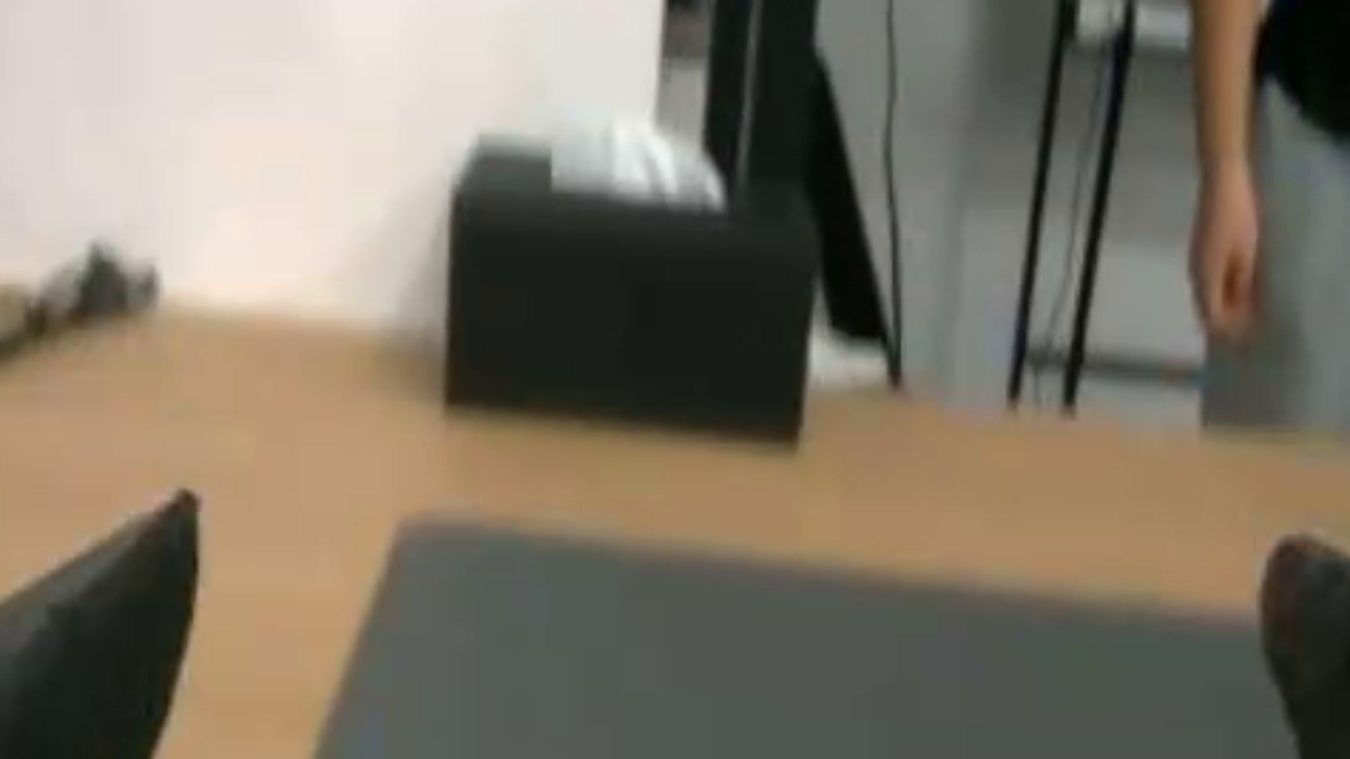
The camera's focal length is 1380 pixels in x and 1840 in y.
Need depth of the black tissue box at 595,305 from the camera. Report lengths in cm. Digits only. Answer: 74.9
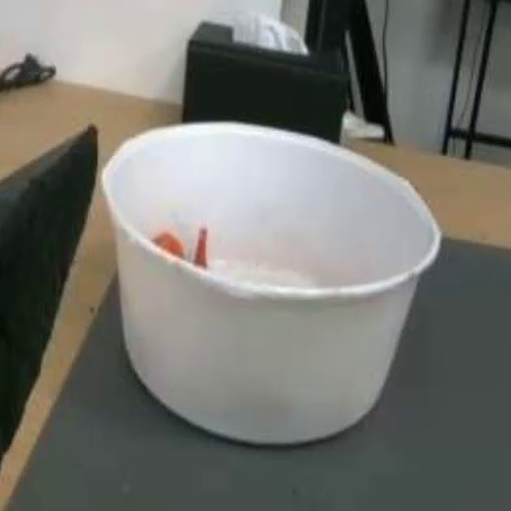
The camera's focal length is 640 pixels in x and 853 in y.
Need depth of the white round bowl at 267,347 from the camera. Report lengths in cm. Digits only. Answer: 36.1
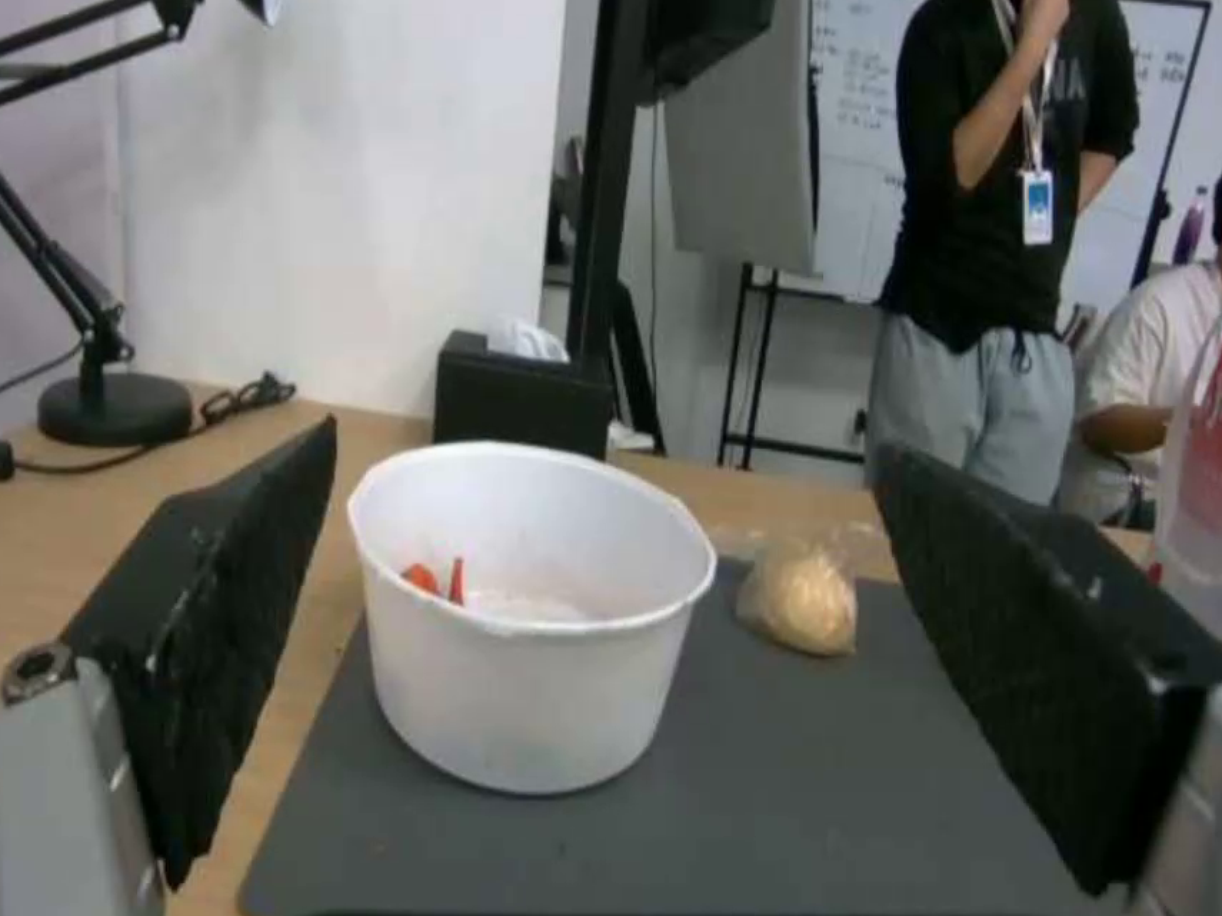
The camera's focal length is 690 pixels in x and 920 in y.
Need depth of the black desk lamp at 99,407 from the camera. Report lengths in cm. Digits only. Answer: 71.9
